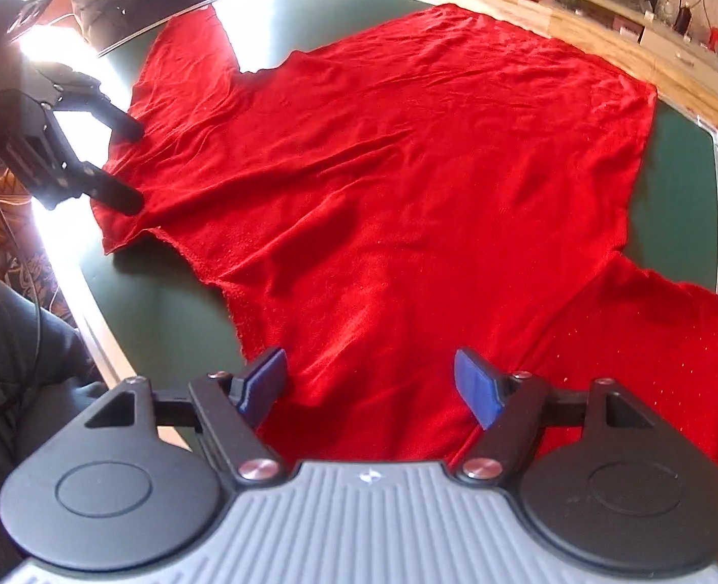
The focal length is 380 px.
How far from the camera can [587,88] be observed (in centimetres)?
29.7

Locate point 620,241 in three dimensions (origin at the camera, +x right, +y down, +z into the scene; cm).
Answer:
(15.7, -2.8, 18.7)

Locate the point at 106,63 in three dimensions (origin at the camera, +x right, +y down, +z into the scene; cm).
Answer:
(-41.4, -35.9, 42.3)

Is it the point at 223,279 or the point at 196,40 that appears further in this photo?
the point at 196,40

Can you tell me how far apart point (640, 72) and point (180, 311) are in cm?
65.7

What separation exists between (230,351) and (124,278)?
0.295ft

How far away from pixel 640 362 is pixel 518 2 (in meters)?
0.715

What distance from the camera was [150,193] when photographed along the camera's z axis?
0.223 metres

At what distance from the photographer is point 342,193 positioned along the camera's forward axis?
8.38 inches

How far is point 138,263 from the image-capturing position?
0.198m

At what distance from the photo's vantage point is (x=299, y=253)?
7.58 inches

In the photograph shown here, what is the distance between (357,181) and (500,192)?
0.087m

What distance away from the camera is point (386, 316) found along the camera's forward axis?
170 mm

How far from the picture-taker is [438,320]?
169 mm

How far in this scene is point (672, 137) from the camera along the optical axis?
26.6 cm

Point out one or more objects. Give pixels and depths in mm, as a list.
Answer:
- shirt [419,186]: 217 mm

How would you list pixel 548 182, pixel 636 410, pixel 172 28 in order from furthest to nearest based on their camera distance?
1. pixel 172 28
2. pixel 548 182
3. pixel 636 410

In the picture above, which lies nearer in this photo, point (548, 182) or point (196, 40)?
point (548, 182)
